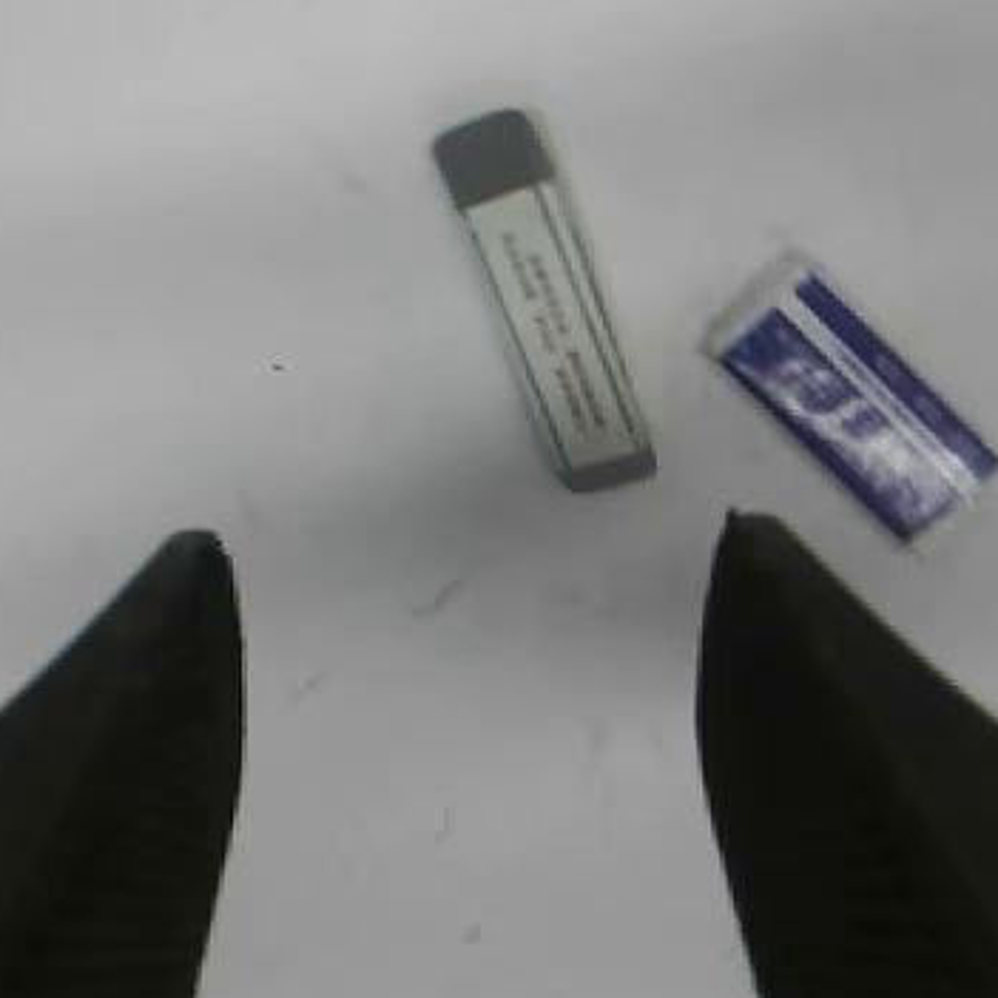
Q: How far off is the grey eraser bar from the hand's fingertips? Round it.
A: approx. 0.10 meters
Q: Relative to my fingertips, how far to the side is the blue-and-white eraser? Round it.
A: right 0.06 meters
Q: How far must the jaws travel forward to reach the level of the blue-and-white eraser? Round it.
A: approx. 0.09 meters
